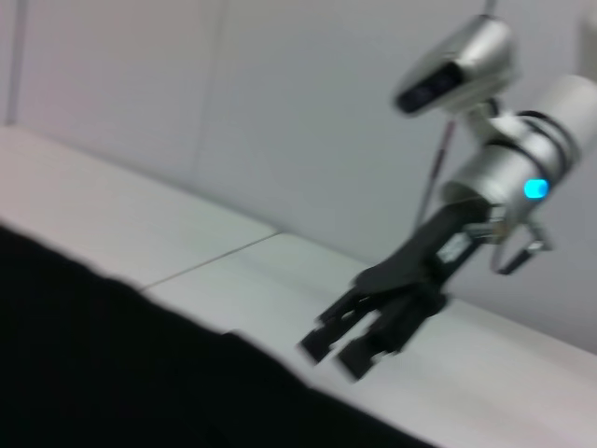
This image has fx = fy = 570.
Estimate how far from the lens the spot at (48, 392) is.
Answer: Roughly 15.7 in.
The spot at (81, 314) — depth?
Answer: Roughly 19.6 in.
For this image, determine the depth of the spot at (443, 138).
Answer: Roughly 31.4 in.
